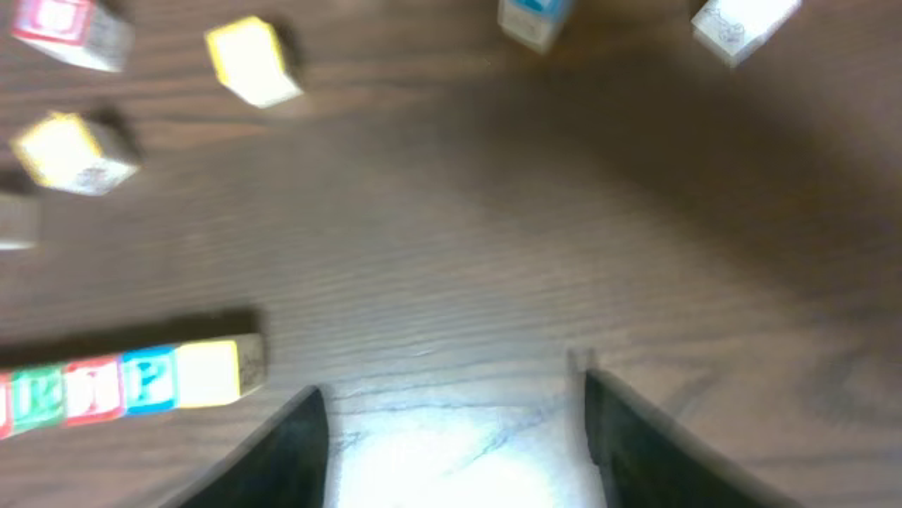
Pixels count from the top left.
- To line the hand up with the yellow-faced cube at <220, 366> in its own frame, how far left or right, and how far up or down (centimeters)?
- 11.4 centimeters left, 7.5 centimeters down
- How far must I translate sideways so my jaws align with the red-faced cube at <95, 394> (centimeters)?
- 17.9 centimeters left
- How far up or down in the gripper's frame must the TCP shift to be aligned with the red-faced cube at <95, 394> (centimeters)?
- 9.0 centimeters down
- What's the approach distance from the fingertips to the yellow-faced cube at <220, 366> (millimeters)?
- around 110 millimeters
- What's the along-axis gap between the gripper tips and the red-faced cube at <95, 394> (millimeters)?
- around 106 millimeters
